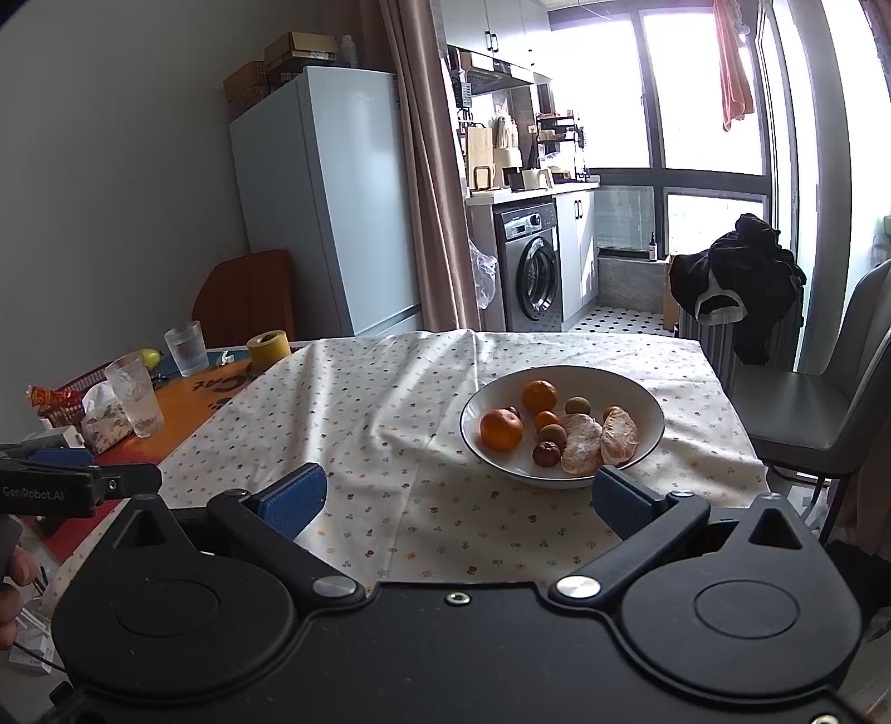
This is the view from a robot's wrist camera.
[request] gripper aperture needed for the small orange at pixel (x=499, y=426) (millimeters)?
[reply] 42
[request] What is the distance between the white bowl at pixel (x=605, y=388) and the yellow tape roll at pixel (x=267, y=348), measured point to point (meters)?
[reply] 0.58
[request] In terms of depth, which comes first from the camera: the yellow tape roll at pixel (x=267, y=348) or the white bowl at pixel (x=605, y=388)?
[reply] white bowl
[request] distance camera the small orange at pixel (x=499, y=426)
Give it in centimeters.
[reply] 40
